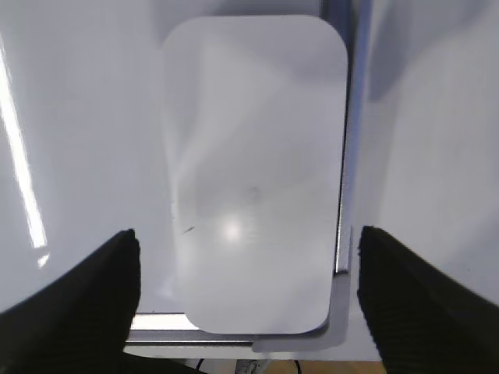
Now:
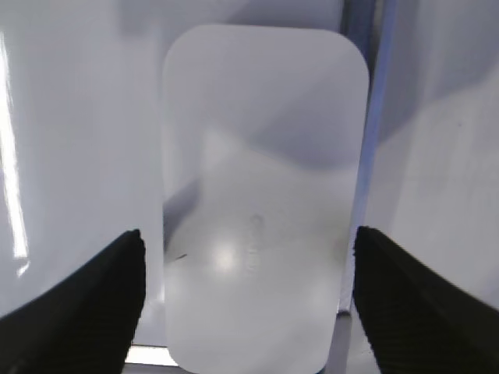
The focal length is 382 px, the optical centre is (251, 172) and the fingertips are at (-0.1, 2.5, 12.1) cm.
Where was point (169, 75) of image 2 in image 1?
[165, 67]
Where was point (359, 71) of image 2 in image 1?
[338, 52]
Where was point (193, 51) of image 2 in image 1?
[186, 43]
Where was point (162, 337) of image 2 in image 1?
[179, 304]
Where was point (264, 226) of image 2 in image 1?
[260, 197]
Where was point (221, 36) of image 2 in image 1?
[210, 28]
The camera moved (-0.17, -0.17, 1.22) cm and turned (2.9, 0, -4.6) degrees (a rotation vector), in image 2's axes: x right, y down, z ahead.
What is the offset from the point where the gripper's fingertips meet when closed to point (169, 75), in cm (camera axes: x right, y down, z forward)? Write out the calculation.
Same point in image 1: (165, 67)
Lens distortion: small
Without the rotation = (165, 67) rotated by (-2.9, 0, 4.6) degrees = (174, 81)
Shift in y = 81 - 75 = 6 px, too small to triangulate
Depth ≈ 12.0 cm
Right of the camera = (x - centre x) * depth / focal length = (169 - 251) * 12.0 / 382 = -2.6 cm
Down from the camera = (y - centre y) * depth / focal length = (75 - 172) * 12.0 / 382 = -3.0 cm
Offset = (right, down, depth) - fingertips = (-2.6, -3.0, 12.0) - (-0.1, 2.5, 12.1) = (-2.5, -5.5, -0.1) cm
Is that point where the fingertips would close? no
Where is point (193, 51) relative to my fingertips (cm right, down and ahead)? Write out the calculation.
Same point in image 1: (186, 43)
Lens distortion: small
Without the rotation = (186, 43) rotated by (-2.9, 0, 4.6) degrees = (197, 59)
Shift in y = 59 - 51 = 8 px, too small to triangulate
Depth ≈ 11.9 cm
Right of the camera = (x - centre x) * depth / focal length = (193 - 251) * 11.9 / 382 = -1.8 cm
Down from the camera = (y - centre y) * depth / focal length = (51 - 172) * 11.9 / 382 = -3.8 cm
Offset = (right, down, depth) - fingertips = (-1.8, -3.8, 11.9) - (-0.1, 2.5, 12.1) = (-1.7, -6.3, -0.2) cm
Is that point where the fingertips would close? no
